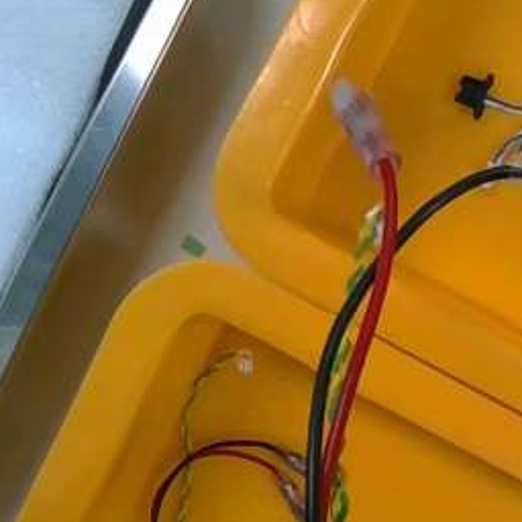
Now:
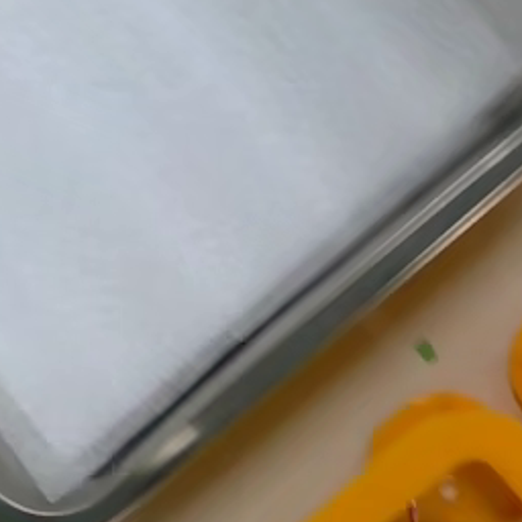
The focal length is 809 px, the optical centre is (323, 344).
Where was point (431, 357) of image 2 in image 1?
[200, 250]
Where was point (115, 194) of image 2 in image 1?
out of view
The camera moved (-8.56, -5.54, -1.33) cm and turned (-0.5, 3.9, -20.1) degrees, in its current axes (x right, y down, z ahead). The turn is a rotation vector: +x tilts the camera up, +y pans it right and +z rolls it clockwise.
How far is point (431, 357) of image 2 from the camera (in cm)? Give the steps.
Same point in image 1: (200, 250)
Lens distortion: small
Corrected for the turn = (200, 250) rotated by (0.5, -3.9, 20.1) degrees = (186, 195)
Shift in x = 186 - 431 = -245 px
Pixels from centre = 186 - 323 = -137 px
Depth = (focal length · move right - pixels from centre · move ahead) / shift = (809 · (-8.56) - (-137) · (-1.33)) / (-245) = (-6925.04 - 182.21) / (-245) = -7107.25 / (-245) = 29.0 cm
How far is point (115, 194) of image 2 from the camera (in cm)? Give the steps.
Same point in image 1: out of view, so can't triangulate
Depth by eye ≈ 27.7 cm
